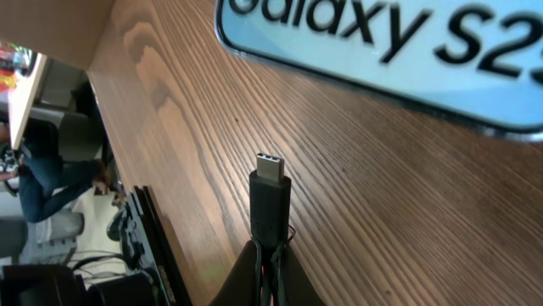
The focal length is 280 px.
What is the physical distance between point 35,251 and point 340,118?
309.1 centimetres

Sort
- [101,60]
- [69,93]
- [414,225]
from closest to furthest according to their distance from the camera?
[414,225], [101,60], [69,93]

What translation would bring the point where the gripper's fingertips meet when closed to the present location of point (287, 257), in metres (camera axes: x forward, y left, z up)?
(-0.017, -0.005, 0.005)

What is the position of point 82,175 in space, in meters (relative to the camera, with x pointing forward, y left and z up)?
(2.008, 1.370, -0.170)

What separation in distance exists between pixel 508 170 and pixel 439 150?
3.4 centimetres

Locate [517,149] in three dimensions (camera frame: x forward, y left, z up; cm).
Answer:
(14.7, -13.4, 0.2)

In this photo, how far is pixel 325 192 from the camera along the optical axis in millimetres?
216

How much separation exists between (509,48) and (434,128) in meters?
0.149

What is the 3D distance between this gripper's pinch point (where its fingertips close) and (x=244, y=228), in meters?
0.177

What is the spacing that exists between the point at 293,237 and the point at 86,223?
112.09 inches

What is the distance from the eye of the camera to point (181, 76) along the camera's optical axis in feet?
1.187

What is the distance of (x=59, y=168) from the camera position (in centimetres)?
184.2

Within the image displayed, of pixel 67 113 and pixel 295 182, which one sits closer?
pixel 295 182

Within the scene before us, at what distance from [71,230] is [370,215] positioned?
117.28 inches

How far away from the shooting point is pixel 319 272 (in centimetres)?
21.3

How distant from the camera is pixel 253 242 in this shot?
0.288 ft

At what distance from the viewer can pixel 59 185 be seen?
188.3 centimetres

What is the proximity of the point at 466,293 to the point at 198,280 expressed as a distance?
25.0 centimetres

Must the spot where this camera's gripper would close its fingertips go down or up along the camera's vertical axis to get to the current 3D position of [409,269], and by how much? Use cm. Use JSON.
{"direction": "down", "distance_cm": 3.9}

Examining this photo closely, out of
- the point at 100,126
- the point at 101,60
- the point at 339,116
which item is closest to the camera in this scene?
the point at 339,116

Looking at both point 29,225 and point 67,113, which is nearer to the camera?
point 67,113

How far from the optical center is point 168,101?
37.8 centimetres

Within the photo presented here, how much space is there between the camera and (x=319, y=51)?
55mm

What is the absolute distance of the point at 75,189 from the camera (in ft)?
6.672

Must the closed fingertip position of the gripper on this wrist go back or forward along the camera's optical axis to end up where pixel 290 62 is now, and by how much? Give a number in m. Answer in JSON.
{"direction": "back", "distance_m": 0.036}

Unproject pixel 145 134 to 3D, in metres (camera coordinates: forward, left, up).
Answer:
(0.410, 0.184, 0.026)

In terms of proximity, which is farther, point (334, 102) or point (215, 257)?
point (215, 257)
